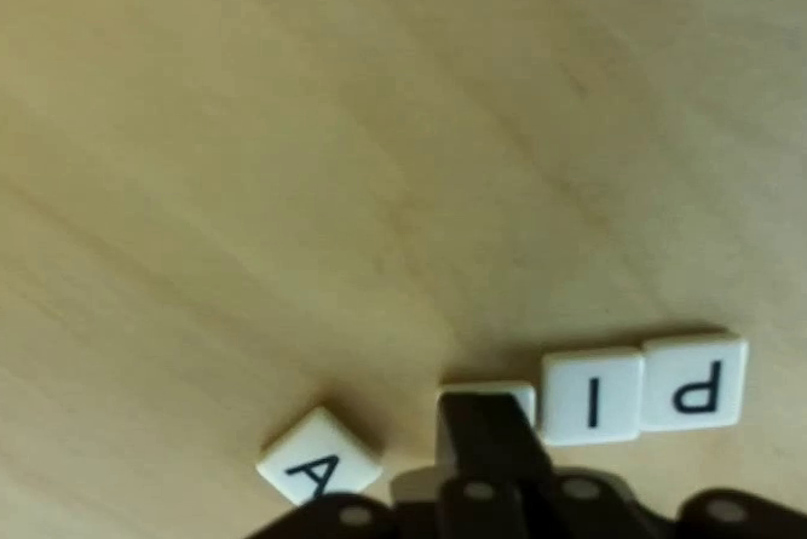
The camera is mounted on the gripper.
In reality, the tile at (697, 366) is 1.9 centimetres wide.
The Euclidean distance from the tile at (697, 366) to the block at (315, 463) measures 7.5 centimetres.
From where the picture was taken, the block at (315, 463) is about 17.7 centimetres away.
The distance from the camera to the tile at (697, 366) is 16.6 centimetres.
